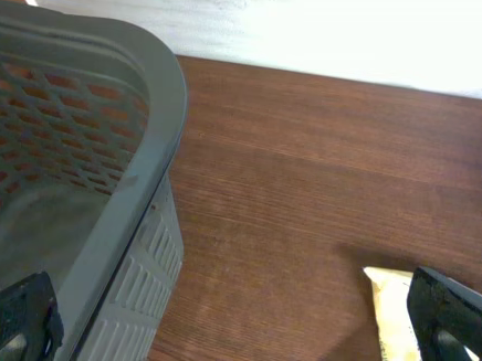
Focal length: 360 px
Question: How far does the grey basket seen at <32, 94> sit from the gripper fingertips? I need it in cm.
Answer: 26.5 cm.

